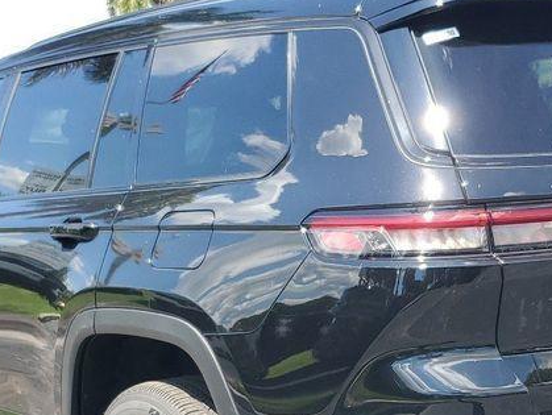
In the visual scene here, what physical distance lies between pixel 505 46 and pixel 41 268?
166 cm

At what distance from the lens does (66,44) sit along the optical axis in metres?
4.08

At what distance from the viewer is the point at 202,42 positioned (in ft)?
11.2

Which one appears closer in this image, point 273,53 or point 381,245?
point 381,245

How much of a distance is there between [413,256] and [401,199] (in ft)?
0.46

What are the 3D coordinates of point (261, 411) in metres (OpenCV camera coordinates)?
(-0.04, 0.50, 2.79)

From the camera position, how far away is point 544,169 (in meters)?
2.63

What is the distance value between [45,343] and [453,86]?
64.1 inches

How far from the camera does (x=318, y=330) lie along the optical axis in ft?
8.70

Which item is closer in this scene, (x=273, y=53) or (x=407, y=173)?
(x=407, y=173)

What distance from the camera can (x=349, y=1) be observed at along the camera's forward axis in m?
2.99

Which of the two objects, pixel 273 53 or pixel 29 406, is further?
pixel 29 406

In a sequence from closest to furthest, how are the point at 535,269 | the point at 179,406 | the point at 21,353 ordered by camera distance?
the point at 535,269
the point at 179,406
the point at 21,353

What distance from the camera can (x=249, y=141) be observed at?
10.1 feet

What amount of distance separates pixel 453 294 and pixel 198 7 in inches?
56.9

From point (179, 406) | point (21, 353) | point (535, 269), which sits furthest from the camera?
point (21, 353)

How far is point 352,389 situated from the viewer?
2.61 m

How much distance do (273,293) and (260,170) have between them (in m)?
0.37

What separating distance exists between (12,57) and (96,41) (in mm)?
651

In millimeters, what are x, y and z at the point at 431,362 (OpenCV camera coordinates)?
(344, 343, 2516)

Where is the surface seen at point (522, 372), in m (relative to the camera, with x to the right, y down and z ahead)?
(0.55, 0.36, 2.51)

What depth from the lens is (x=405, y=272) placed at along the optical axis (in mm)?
2534

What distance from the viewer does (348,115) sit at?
2832 mm
